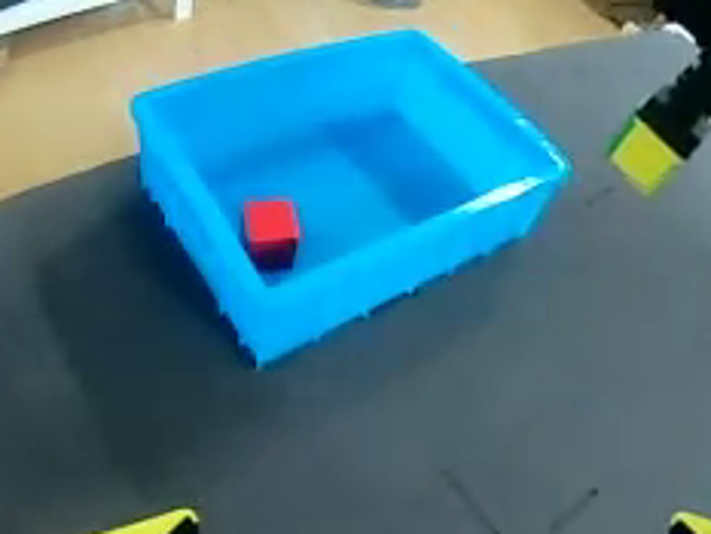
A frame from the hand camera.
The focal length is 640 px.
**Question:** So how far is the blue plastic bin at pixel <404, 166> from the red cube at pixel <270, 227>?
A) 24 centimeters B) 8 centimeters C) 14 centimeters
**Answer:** C

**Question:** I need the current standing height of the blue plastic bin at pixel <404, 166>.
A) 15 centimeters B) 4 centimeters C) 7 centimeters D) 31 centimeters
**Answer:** C

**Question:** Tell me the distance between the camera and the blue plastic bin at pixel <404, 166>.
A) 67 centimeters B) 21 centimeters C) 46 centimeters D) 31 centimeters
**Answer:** C

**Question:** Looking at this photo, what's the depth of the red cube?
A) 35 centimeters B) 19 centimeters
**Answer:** A

